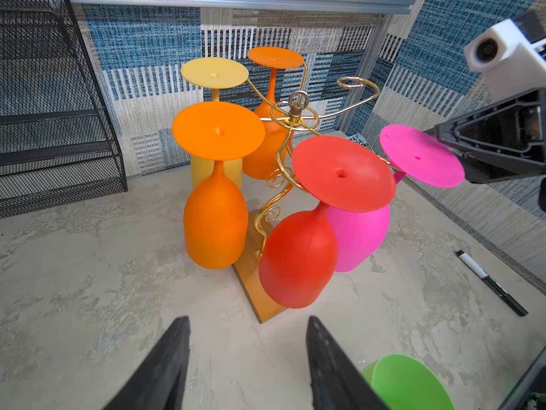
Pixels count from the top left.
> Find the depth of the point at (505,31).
223 mm
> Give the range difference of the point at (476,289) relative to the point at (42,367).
247 mm
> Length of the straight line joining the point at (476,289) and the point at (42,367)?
823 mm
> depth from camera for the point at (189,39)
462 mm
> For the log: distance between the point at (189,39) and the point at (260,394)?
628 mm
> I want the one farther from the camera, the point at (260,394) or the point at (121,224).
the point at (121,224)
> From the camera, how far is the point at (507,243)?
664 mm
